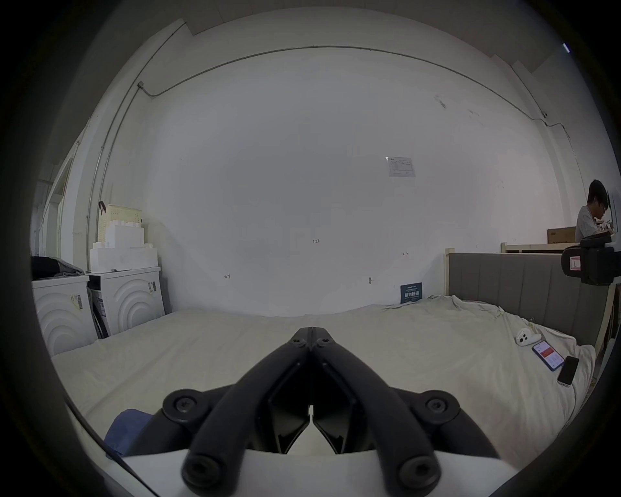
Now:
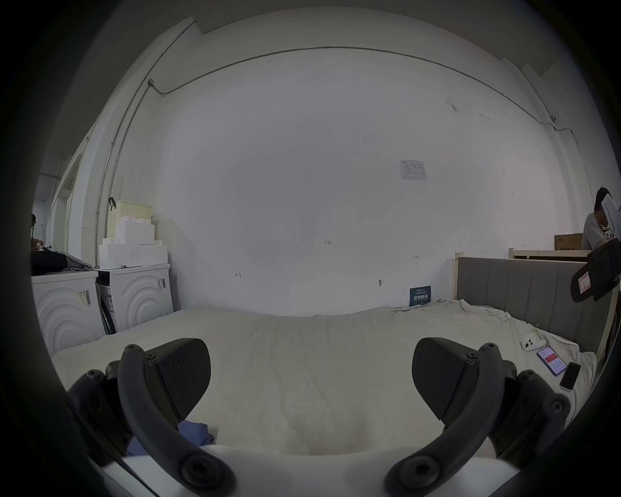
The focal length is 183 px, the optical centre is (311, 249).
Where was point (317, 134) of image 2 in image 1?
[304, 133]
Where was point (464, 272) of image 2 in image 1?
[456, 268]
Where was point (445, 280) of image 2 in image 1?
[437, 276]
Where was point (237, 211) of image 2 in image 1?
[225, 212]
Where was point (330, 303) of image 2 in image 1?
[320, 302]
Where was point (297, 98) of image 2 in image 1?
[284, 97]
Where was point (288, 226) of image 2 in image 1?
[276, 225]
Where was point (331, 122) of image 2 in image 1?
[318, 121]
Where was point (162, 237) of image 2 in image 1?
[151, 240]
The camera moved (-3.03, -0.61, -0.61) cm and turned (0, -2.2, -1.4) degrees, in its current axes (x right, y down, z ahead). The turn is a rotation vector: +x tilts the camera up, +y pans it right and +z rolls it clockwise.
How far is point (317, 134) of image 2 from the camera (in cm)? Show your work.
Same point in image 1: (304, 133)
Lens distortion: too large to triangulate
Depth ~ 119.4 cm
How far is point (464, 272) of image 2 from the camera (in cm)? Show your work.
Same point in image 1: (456, 268)
Lens distortion: too large to triangulate
Depth ~ 92.5 cm
